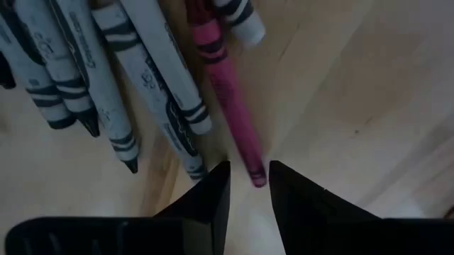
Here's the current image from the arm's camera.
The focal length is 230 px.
How far is the grey crayon @ (78, 13) from my fingertips (m)? A rough figure will do.
=> 0.09
What is the separation between the fingertips and the pink crayon @ (207, 35) (m)? A rough figure will do.
=> 0.07
Work out how far the grey-silver crayon @ (23, 57) is from the camera's viewpoint. [m] A rough figure will do.
=> 0.06
